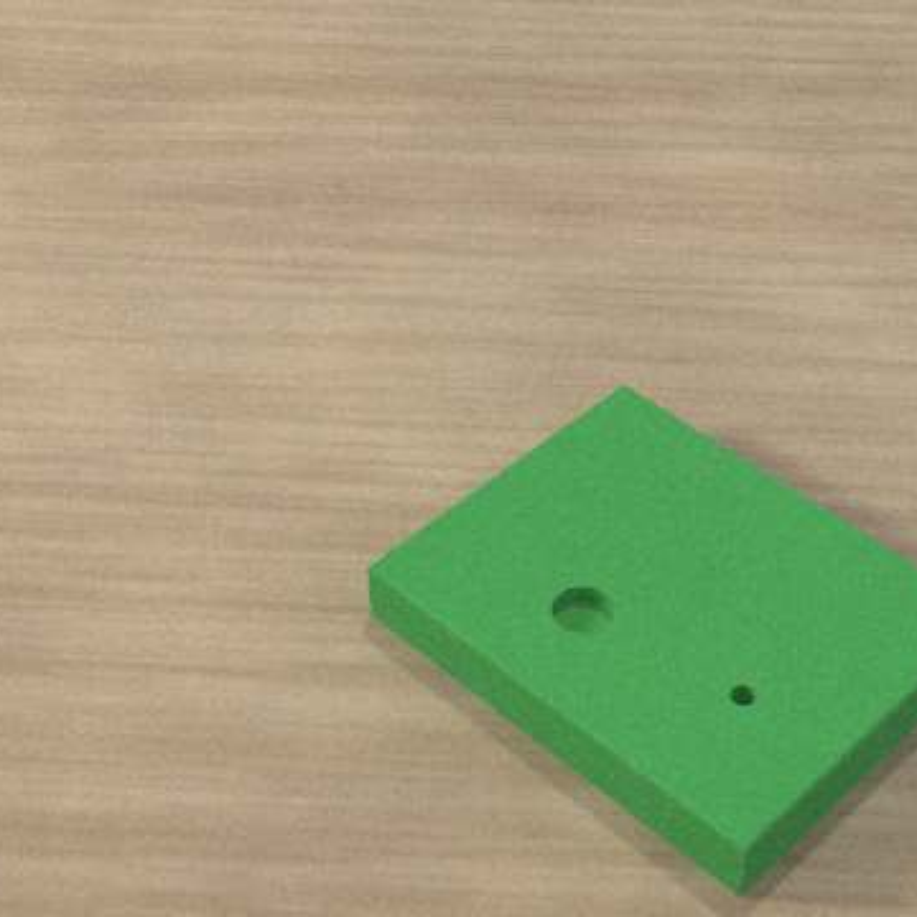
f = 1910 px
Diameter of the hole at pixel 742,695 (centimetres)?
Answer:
0.4
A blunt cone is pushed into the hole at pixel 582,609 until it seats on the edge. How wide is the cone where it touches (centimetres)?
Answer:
1.1
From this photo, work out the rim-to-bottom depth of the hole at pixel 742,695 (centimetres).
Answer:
0.4
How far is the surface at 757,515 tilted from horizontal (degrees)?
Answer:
0
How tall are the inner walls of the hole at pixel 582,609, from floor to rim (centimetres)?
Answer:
0.4
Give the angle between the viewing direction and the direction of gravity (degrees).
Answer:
46
